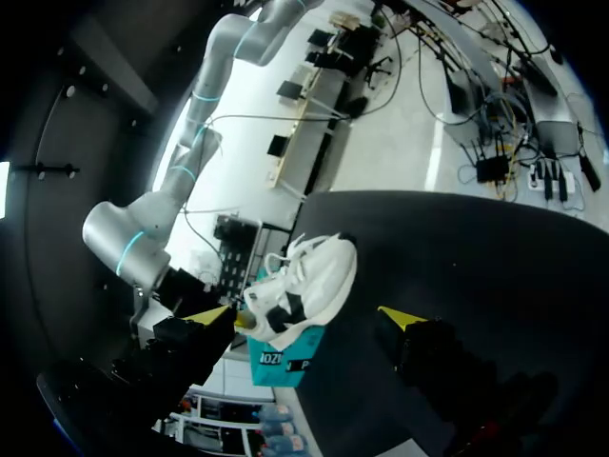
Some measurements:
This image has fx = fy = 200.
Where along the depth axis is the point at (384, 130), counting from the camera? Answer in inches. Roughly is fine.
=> Approximately 72 inches.
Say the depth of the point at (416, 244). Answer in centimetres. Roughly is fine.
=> Approximately 34 centimetres.
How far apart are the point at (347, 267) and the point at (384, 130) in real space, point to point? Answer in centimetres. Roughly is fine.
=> Approximately 205 centimetres.
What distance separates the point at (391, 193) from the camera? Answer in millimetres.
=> Approximately 439 millimetres.
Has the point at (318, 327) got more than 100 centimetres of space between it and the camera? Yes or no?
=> No.
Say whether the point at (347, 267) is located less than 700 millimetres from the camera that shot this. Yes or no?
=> Yes.
